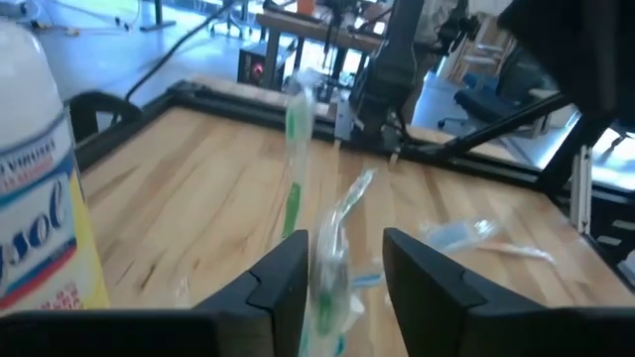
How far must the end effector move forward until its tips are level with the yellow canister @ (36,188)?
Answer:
Around 37 mm forward.
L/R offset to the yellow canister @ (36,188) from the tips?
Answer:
About 139 mm to the left.
